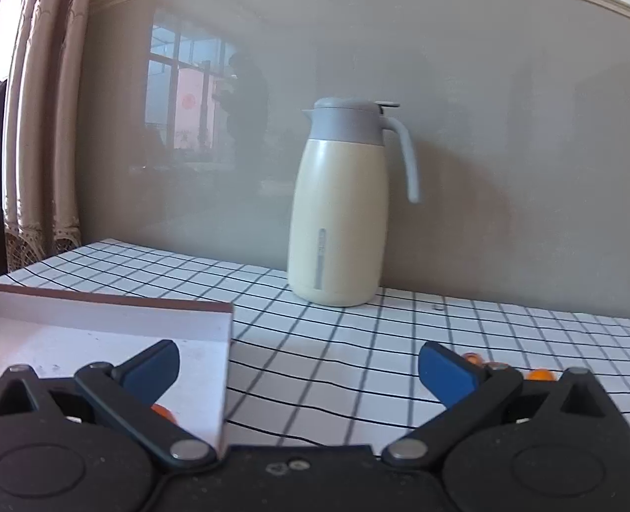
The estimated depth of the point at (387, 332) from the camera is 44.1 cm.
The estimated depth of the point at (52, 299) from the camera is 34.0 cm.
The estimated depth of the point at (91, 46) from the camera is 64.5 cm.
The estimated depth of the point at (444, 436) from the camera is 6.1 cm.
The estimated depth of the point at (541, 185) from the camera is 50.5 cm.
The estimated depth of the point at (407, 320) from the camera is 47.7 cm.
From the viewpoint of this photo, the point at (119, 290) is 48.0 cm away.
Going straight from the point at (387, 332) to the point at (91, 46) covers 86.1 cm.
